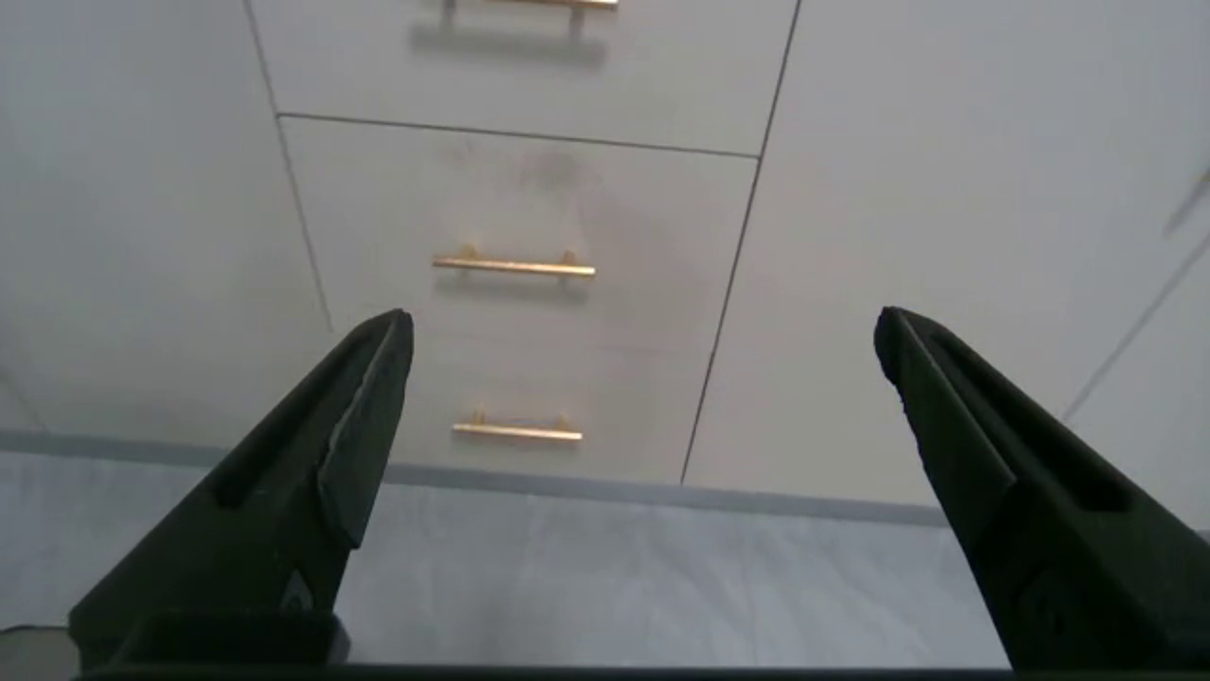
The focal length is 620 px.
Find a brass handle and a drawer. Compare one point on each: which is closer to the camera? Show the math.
Brass handle: pixel (467, 261), depth ~ 58.7 cm
Drawer: pixel (645, 74), depth ~ 49.1 cm
Depths: 49.1 < 58.7
Answer: drawer
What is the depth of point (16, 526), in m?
0.804
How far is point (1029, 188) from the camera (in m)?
0.558
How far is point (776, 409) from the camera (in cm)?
73.9
